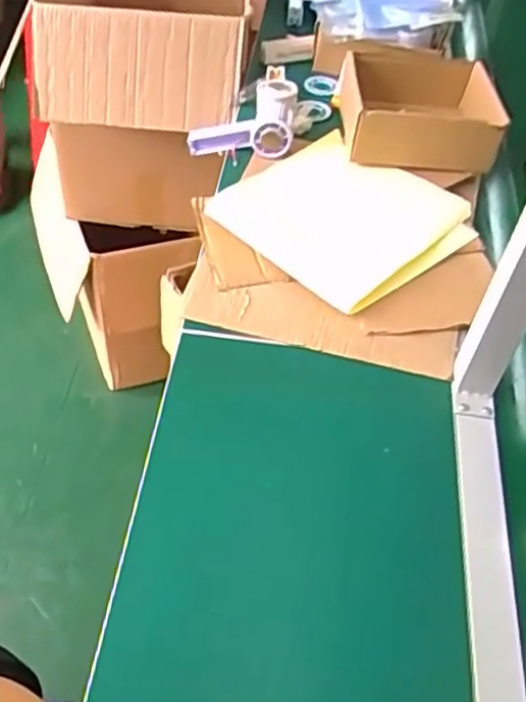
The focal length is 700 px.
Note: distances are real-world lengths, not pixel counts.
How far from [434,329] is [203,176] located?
2.310 ft

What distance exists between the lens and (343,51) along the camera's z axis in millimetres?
1071

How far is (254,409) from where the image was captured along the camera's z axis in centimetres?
72.0

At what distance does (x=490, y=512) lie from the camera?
2.215 feet

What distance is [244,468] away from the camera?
709mm

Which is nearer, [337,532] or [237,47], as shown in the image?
[337,532]

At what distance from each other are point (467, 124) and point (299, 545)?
576mm

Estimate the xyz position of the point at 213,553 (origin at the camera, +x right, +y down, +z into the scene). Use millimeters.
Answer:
(-50, 208, 702)

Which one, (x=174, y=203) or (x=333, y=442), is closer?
(x=333, y=442)

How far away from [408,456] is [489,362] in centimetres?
12.8

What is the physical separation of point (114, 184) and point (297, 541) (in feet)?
3.042

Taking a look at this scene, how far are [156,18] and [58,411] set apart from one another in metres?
0.803

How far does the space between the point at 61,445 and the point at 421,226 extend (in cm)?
90.4

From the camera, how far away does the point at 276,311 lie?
0.800 meters

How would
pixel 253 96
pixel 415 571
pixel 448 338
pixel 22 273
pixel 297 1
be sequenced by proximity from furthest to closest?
pixel 22 273 → pixel 297 1 → pixel 253 96 → pixel 448 338 → pixel 415 571

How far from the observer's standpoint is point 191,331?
77.5cm

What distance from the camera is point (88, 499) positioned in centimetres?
139.2

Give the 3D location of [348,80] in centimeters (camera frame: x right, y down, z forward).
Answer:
(12.3, -39.7, 109.1)

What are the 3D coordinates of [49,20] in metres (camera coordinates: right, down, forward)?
(-0.339, -0.519, 1.133)

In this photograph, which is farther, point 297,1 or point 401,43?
point 297,1

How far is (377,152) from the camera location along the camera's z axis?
0.966 meters

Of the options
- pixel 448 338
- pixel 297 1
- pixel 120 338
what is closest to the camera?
pixel 448 338

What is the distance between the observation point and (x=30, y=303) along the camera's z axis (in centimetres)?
180.8
